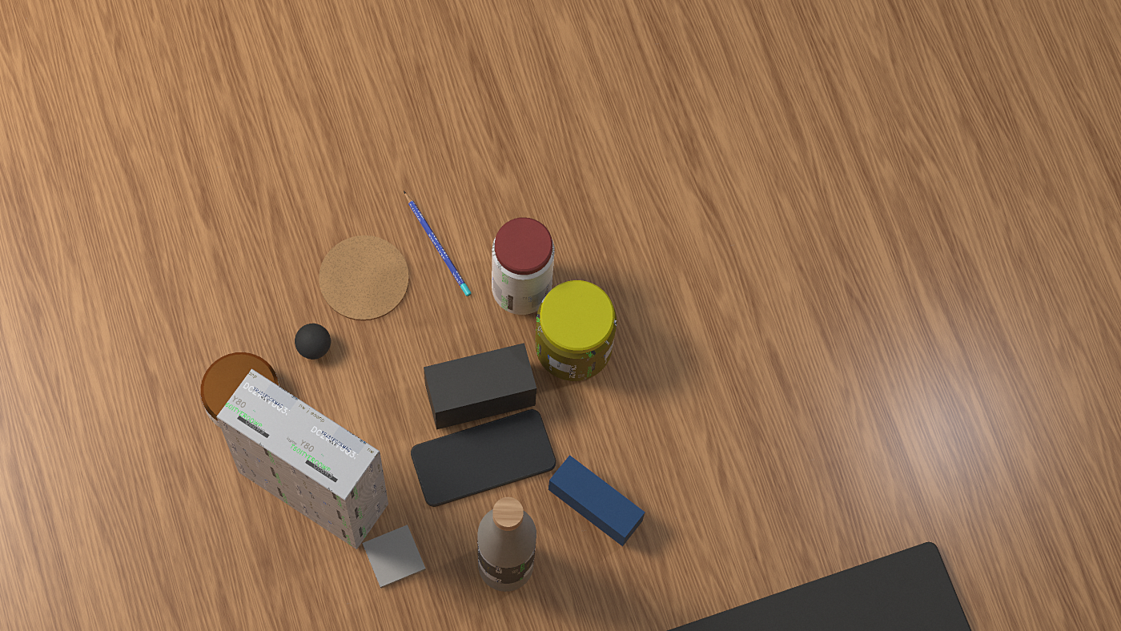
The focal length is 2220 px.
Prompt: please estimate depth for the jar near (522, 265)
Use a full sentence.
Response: From the viewpoint of this photo, the jar near (522, 265) is 2.36 metres away.

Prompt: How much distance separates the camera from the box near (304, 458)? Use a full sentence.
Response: The box near (304, 458) appears at a camera distance of 2.20 metres.

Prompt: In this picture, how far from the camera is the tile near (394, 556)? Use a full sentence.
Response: The photo places the tile near (394, 556) at a depth of 2.39 metres.

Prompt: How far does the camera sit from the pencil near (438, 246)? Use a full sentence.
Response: By my estimate, the pencil near (438, 246) is 2.50 metres from the camera.

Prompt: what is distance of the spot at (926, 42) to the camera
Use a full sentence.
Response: The range from the camera to the spot at (926, 42) is 2.62 metres.

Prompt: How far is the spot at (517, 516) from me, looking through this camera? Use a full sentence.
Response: The spot at (517, 516) appears at a camera distance of 2.18 metres.

